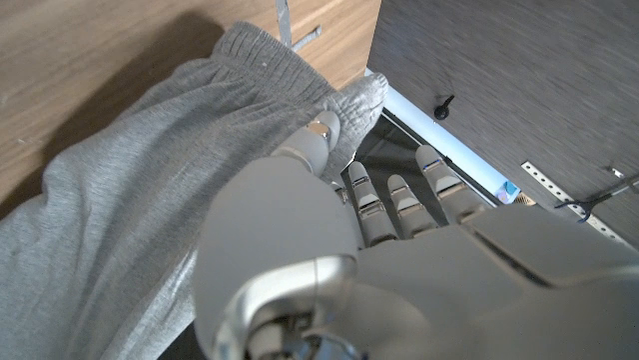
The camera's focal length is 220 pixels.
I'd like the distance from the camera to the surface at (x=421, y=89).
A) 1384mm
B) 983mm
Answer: A
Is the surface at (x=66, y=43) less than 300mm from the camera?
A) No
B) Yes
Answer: B
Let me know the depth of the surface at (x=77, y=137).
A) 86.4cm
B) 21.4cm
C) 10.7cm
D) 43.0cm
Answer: B
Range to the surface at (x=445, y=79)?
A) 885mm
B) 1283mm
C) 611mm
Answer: B
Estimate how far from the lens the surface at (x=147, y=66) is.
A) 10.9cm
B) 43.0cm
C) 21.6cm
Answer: C
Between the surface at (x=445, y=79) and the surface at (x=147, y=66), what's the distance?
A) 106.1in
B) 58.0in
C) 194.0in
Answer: B
